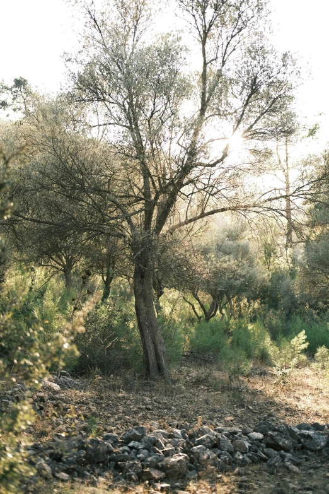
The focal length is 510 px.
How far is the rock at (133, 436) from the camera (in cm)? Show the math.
Edge pixels: (120, 436), (146, 434)
Real span: about 29.1 cm
Apparent span = sqrt((146 - 120)^2 + (436 - 434)^2) = 26 px
Depth = focal length * real span / apparent span = 510 * 29.1 / 26 = 570.8 cm
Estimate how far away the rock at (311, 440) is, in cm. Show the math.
Edge pixels: (299, 438), (327, 438)
Real span: about 35.6 cm
Apparent span = 327 - 299 = 28 px
Depth = focal length * real span / apparent span = 510 * 35.6 / 28 = 648.4 cm
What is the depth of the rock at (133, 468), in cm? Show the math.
Edge pixels: (123, 467), (142, 467)
Real span: about 19.0 cm
Apparent span = 142 - 123 = 19 px
Depth = focal length * real span / apparent span = 510 * 19.0 / 19 = 510.0 cm
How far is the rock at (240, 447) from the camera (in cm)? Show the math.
Edge pixels: (232, 444), (250, 444)
Real span: about 22.1 cm
Apparent span = 250 - 232 = 18 px
Depth = focal length * real span / apparent span = 510 * 22.1 / 18 = 626.2 cm
